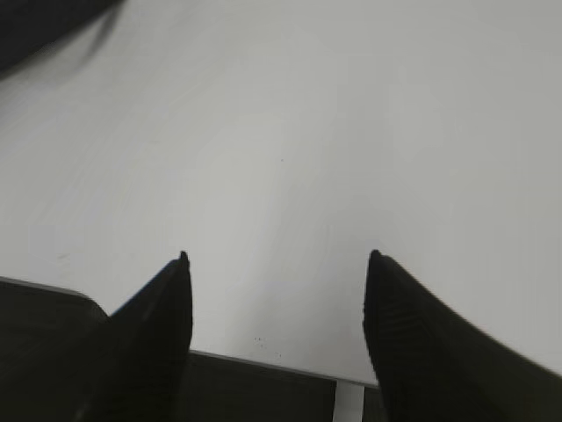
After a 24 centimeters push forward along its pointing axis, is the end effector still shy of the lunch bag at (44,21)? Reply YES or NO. YES
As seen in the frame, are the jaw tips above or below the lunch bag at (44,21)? In the frame, the jaw tips are below the lunch bag at (44,21).
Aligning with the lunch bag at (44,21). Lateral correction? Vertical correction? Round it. 22 centimeters to the left and 5 centimeters up to line up with the lunch bag at (44,21).
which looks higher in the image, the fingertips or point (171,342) In the image, the fingertips appear higher than point (171,342).
